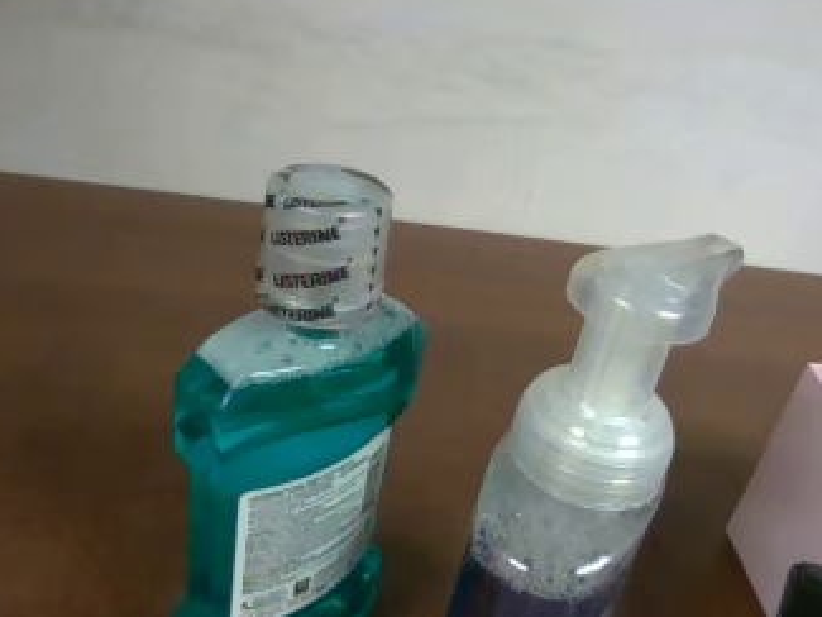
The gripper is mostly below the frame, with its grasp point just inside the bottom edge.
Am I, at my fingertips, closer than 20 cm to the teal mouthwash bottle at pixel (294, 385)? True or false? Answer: true
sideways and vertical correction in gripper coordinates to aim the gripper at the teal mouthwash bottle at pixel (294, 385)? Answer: left: 2.2 cm, down: 3.2 cm
